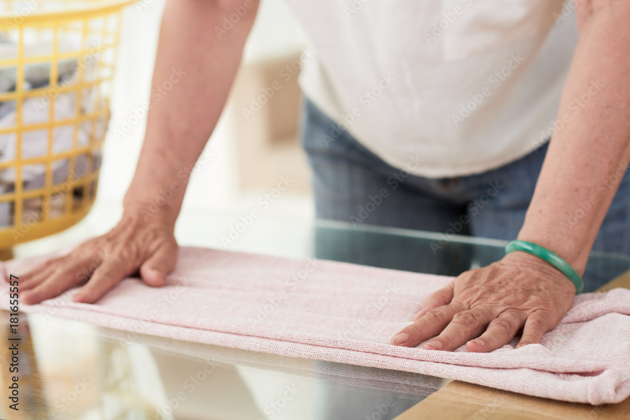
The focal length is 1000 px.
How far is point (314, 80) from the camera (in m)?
1.22
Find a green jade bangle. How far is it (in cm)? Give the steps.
Pixel: (549, 259)
Opposite edges: (512, 240), (583, 283)
Apparent size = √((583 - 512)² + (283 - 240)²) = 83 px
Actual size ≈ 7.0 cm
Distance from the camera = focal length · actual size / apparent size = 1000 · 7.0 / 83 = 84.3 cm
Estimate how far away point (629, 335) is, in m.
0.77
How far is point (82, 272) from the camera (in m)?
0.94
